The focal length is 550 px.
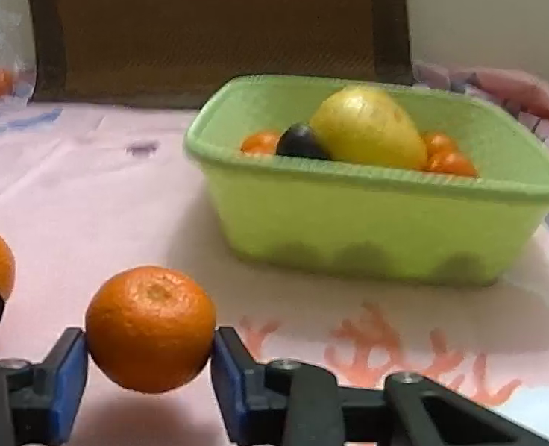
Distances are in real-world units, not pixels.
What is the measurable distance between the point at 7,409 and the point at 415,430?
2.40 inches

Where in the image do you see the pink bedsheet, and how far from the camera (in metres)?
(86, 171), 0.321 metres

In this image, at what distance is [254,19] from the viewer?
1.607 feet

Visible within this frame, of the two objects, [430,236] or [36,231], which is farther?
[36,231]

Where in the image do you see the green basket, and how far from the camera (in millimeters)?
[369, 220], 209 millimeters

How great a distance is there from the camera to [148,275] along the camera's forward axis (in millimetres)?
134

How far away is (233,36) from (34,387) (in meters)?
0.453

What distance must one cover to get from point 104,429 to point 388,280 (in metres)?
0.130

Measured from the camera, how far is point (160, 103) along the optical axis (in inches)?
18.52

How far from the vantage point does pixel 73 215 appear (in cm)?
26.8

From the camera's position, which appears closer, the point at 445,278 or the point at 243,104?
the point at 445,278

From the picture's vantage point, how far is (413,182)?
0.194 m

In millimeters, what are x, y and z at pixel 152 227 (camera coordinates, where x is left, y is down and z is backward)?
(58, 2, -262)

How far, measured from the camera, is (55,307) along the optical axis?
7.80 inches

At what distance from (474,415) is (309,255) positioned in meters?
0.149

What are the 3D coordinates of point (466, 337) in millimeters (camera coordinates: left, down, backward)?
(-74, 42, -199)

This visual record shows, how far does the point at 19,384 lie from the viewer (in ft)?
0.297

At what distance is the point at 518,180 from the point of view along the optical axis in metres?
0.259

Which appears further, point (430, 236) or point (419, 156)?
point (419, 156)
